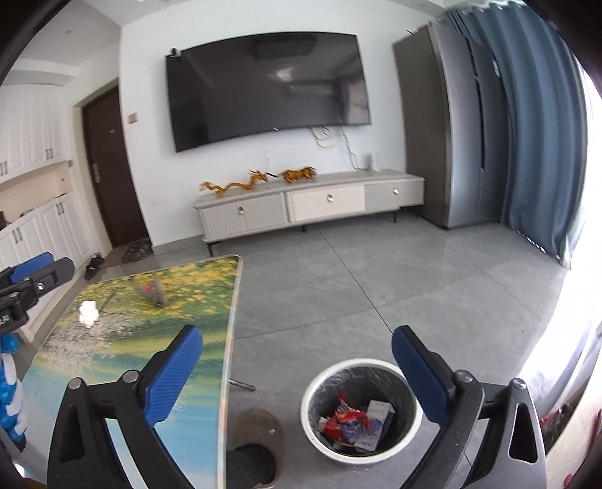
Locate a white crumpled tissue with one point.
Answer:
(88, 312)

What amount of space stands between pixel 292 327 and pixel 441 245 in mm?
1212

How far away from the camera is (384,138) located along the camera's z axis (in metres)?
1.745

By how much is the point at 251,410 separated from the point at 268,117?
5.804ft

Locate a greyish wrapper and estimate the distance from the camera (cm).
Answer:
(154, 292), 41.3 cm

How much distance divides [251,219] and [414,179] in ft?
4.403

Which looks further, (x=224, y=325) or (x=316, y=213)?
(x=316, y=213)

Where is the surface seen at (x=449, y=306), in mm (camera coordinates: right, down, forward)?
(719, 208, 914)

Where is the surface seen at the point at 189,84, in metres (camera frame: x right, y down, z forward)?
(-0.807, -1.326, 1.204)

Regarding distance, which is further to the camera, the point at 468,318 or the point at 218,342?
the point at 468,318

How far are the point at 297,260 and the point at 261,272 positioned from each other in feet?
0.780

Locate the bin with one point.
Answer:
[361, 409]

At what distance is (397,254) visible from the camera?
1382mm

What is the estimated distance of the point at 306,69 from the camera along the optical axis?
51.82 inches

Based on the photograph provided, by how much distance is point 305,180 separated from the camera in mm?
1633

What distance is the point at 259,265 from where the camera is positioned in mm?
1459

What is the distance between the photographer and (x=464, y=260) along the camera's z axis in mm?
1213

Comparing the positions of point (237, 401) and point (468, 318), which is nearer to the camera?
point (237, 401)

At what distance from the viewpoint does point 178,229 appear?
180.7 cm

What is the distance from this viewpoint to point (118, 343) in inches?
12.91
